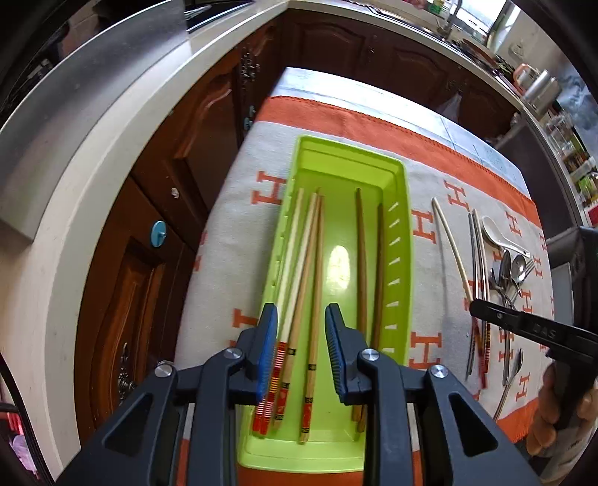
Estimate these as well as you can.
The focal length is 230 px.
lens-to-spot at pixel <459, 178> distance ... 0.292 meters.
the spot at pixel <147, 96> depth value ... 0.148 meters.
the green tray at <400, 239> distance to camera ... 0.202 meters.
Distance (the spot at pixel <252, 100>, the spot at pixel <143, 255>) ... 0.497 meters.
